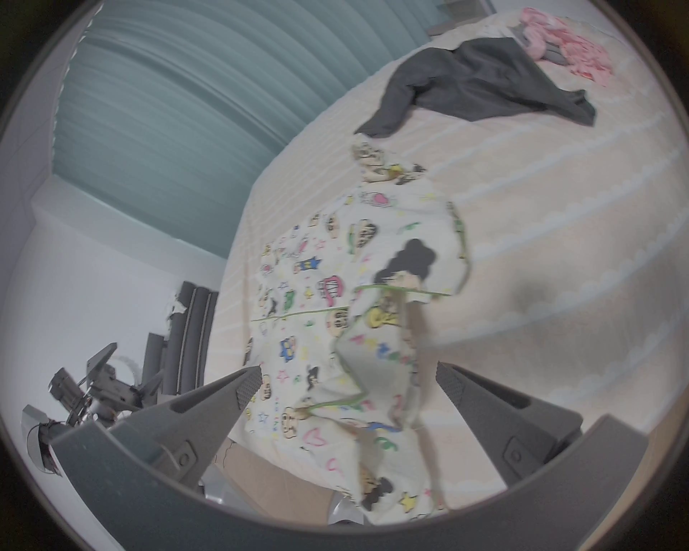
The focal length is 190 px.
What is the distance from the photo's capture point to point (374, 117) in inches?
13.77

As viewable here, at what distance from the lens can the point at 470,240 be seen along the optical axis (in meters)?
0.176

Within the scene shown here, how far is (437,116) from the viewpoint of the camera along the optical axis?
270 mm

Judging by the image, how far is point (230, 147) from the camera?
3.677ft

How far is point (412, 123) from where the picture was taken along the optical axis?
30.9 cm

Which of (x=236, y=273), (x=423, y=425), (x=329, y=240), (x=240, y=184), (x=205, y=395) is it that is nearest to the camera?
(x=205, y=395)

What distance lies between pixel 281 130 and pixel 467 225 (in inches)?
58.59

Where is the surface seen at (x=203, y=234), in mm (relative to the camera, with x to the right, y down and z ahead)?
(-1619, -477, 1795)

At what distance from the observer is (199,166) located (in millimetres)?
1168

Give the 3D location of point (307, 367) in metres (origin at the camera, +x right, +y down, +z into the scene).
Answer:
(-0.053, 0.134, 0.253)

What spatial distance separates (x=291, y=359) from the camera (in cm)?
28.1

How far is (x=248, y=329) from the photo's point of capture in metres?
0.425

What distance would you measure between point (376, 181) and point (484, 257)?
0.191 metres

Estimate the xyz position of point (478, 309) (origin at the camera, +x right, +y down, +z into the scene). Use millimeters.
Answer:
(126, 31, 149)

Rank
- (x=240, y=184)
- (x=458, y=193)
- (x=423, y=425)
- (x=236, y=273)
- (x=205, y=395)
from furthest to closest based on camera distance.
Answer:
(x=240, y=184), (x=236, y=273), (x=458, y=193), (x=423, y=425), (x=205, y=395)

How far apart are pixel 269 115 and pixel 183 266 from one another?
5.992 ft

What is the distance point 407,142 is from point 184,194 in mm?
2006

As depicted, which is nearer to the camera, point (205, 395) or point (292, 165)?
point (205, 395)

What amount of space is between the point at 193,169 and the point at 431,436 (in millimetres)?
2011

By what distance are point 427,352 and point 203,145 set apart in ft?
5.979

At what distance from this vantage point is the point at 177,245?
1718 mm

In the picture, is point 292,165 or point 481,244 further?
point 292,165
